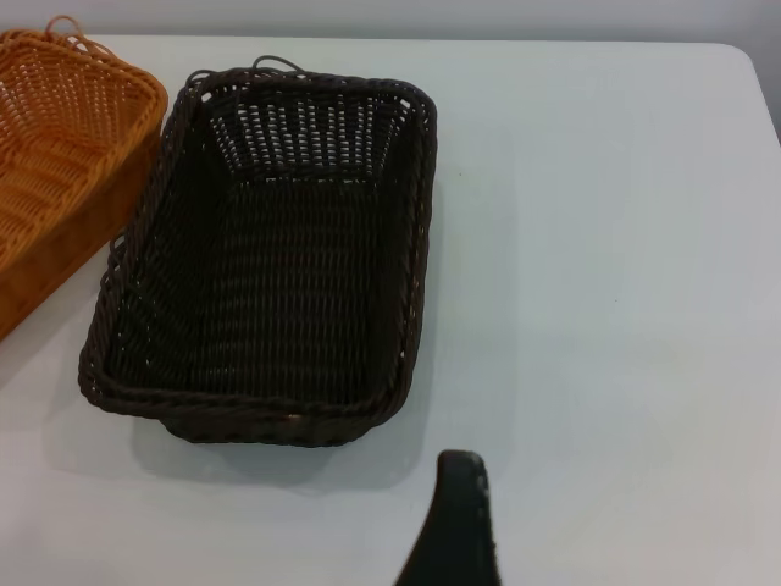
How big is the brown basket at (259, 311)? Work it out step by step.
Real size ≈ 28.6 cm
Edges: (236, 441), (289, 72)
Size in pixels = √((289 - 236)² + (441 - 72)²) = 373 px
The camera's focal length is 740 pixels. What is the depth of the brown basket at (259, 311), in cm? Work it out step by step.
Depth = focal length · real size / size in pixels = 740 · 28.6 / 373 = 56.7 cm
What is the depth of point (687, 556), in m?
0.456
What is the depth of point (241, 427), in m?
0.466
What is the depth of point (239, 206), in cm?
63.1
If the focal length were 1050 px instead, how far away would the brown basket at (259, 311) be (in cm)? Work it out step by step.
Depth = focal length · real size / size in pixels = 1050 · 28.6 / 373 = 80.5 cm
